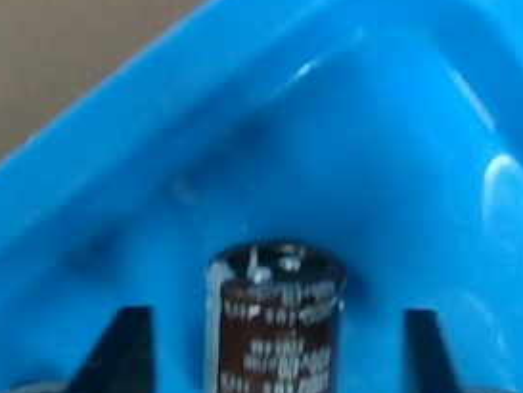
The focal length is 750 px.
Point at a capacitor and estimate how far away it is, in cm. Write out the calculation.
Pixel: (274, 292)
Endpoints: (205, 367), (335, 370)
Apparent span = sqrt((335 - 205)^2 + (370 - 367)^2) = 130 px
Actual span: about 2.5 cm
Distance = focal length * actual span / apparent span = 750 * 2.5 / 130 = 14.4 cm
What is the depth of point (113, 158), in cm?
13.9
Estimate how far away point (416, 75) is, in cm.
16.1
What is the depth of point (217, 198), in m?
0.167
